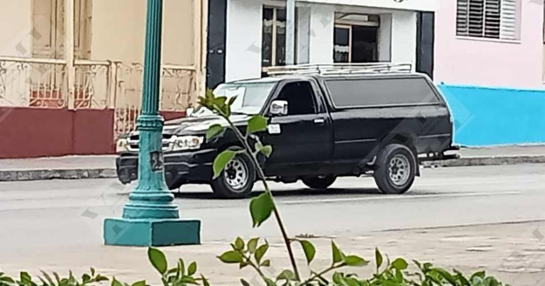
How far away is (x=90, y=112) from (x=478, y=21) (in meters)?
12.0

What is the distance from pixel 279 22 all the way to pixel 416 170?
10.6 meters

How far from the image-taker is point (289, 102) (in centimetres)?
1752

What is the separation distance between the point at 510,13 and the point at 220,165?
2966 cm

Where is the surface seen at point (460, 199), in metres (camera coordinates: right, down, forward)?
(2.75, 0.82, 17.08)

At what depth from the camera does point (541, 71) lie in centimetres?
3247

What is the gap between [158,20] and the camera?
1042 cm

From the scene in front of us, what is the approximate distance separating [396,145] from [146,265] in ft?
30.9

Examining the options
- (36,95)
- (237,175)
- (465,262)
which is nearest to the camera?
(465,262)

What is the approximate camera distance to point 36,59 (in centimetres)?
2405

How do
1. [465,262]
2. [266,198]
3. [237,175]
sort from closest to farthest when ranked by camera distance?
[266,198]
[465,262]
[237,175]

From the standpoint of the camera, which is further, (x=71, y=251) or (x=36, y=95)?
(x=36, y=95)

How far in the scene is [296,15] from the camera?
2791 centimetres

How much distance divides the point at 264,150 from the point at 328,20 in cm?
2523

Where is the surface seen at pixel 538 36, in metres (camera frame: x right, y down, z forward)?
(7.32, -2.92, 32.16)

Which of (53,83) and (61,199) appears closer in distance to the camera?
(61,199)

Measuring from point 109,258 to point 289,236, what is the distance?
8.57 ft

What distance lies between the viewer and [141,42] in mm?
26312

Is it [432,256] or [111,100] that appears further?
[111,100]

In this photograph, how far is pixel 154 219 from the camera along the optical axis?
409 inches

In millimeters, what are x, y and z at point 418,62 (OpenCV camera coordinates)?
(3771, -2082, 30203)

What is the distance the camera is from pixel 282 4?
27688mm

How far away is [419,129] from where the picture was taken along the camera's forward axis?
1828cm
